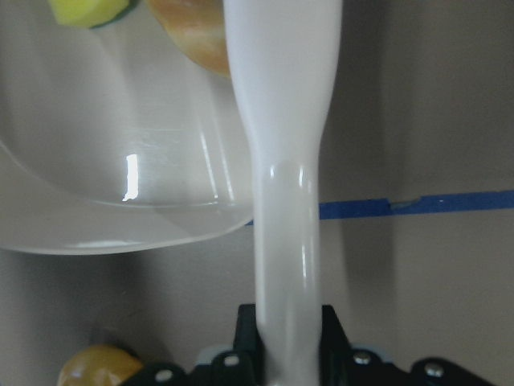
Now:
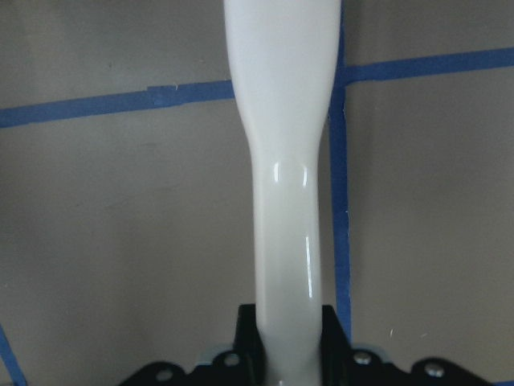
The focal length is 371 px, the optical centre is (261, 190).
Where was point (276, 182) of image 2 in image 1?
moved
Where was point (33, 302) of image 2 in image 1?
out of view
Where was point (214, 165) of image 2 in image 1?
out of view
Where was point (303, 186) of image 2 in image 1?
moved
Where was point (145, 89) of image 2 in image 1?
out of view
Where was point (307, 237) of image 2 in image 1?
moved
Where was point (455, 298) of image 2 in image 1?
out of view
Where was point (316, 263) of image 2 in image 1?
moved
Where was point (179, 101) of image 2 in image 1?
out of view
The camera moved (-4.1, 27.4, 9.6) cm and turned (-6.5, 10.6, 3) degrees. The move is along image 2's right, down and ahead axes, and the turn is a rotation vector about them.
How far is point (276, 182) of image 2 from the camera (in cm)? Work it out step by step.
Same point in image 1: it moved, so can't triangulate
Depth ≈ 13.1 cm
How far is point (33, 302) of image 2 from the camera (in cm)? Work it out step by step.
Same point in image 1: out of view, so can't triangulate
Depth ≈ 24.8 cm
